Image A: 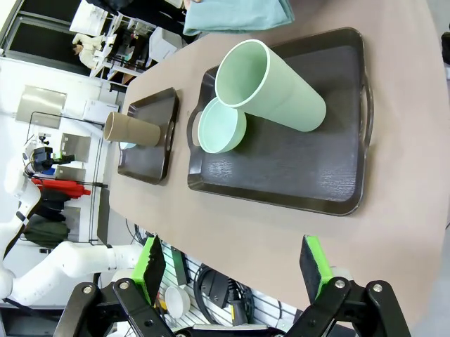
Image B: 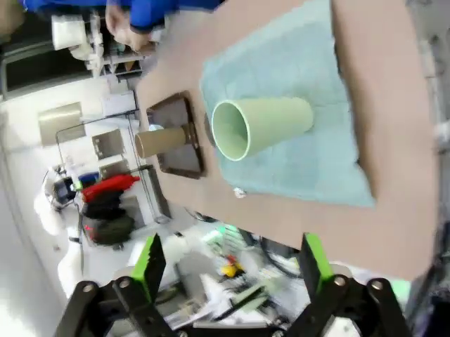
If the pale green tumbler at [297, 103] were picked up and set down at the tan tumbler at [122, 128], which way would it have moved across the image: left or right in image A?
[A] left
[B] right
[A] left
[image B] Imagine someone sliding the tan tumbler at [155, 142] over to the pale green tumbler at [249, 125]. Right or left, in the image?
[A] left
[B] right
[B] right
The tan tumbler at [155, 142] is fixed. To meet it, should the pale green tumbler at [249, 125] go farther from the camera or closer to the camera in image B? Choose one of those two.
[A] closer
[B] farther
[B] farther
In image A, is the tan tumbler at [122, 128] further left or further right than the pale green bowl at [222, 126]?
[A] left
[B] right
[A] left
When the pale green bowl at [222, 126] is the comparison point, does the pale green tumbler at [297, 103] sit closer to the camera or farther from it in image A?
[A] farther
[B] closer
[B] closer
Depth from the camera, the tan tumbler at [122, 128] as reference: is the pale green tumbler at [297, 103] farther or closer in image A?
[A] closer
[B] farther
[A] closer
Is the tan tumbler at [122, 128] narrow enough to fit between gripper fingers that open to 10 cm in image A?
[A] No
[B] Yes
[B] Yes
